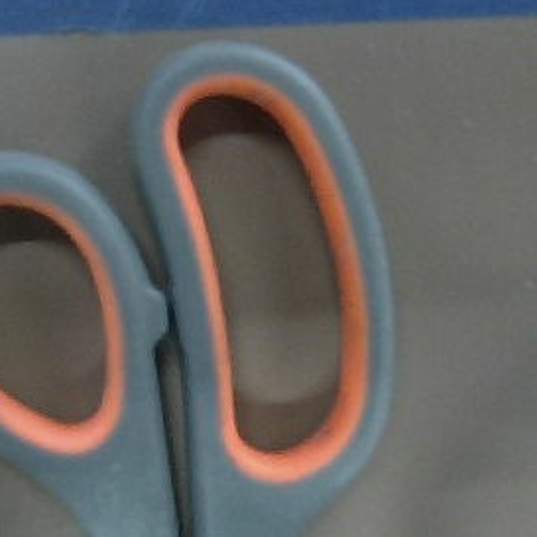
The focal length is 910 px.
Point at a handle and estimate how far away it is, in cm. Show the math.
Pixel: (254, 494)
Edges: (186, 374), (393, 346)
Size in pixels = √((393 - 186)² + (374 - 346)²) = 209 px
True size ≈ 3.6 cm
Depth = focal length × true size / size in pixels = 910 × 3.6 / 209 = 15.7 cm
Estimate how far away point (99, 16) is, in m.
0.14
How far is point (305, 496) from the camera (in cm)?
14.8
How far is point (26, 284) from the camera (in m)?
0.15
